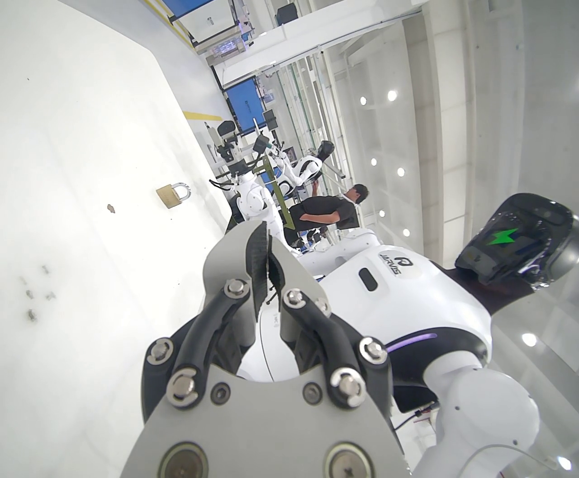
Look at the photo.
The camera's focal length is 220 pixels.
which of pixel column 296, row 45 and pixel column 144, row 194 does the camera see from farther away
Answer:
Pixel column 296, row 45
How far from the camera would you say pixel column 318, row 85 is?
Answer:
5.10m
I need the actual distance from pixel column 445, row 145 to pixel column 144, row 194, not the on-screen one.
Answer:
4.49m
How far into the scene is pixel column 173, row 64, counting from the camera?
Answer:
2.84m
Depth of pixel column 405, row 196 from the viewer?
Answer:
4.80m
